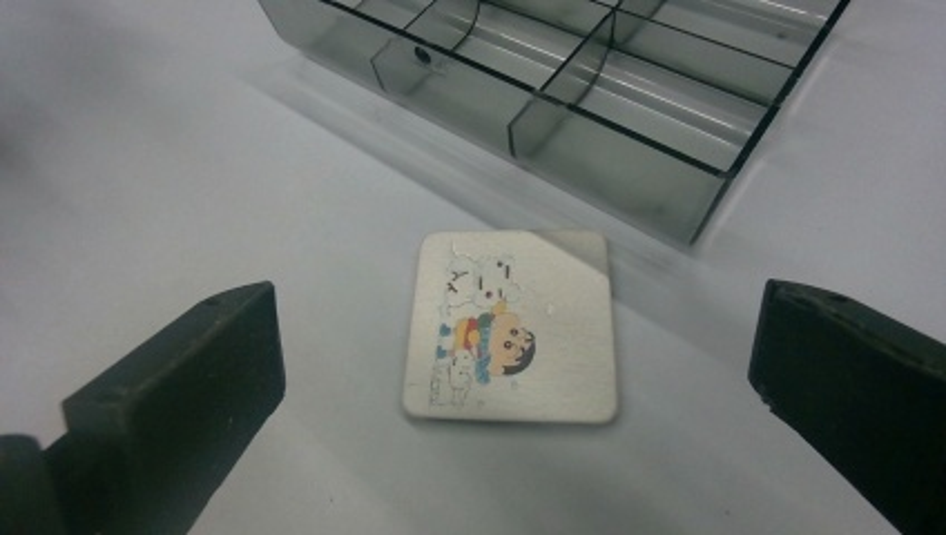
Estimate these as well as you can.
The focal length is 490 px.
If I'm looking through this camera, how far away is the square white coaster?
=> 14 cm
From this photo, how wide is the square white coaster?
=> 6 cm
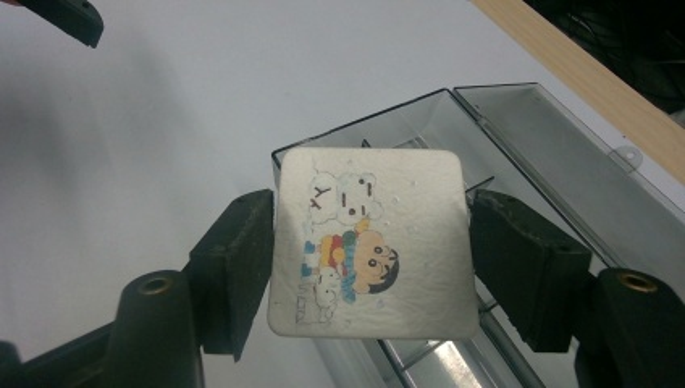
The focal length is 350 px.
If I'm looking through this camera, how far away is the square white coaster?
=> 9 cm
